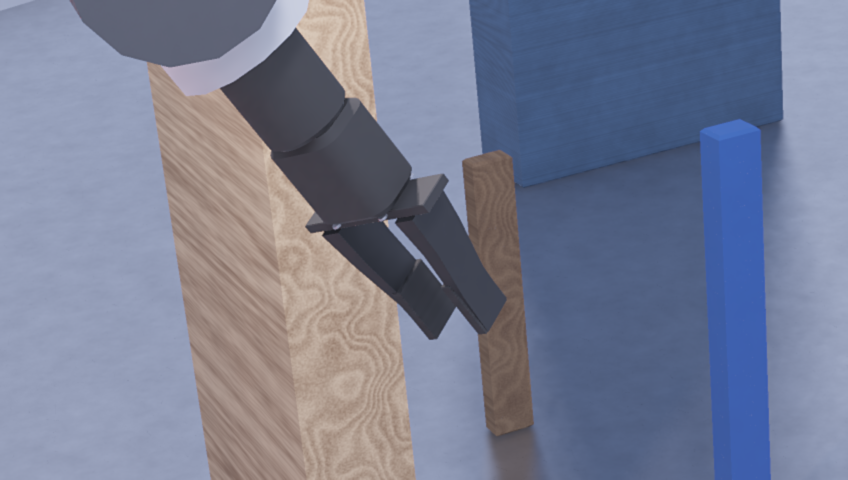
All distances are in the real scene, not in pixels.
Say how far the point at column 352, row 187 is from the point at column 206, row 167. 1.06 m
Tell me the distance from the camera to the point at column 215, row 101. 1.95 m
Based on this photo, what's the distance between the point at column 212, row 101 and the point at column 105, row 47? 2.89 m
What's the range from the camera to the point at column 352, row 187? 0.99 m
What is the distance between the camera and the point at column 212, row 101? 1.96 m
depth from camera for the point at column 206, row 167 2.03 m
Tell me how far into the scene the point at column 105, row 47 sits, measured from the camera. 4.78 m
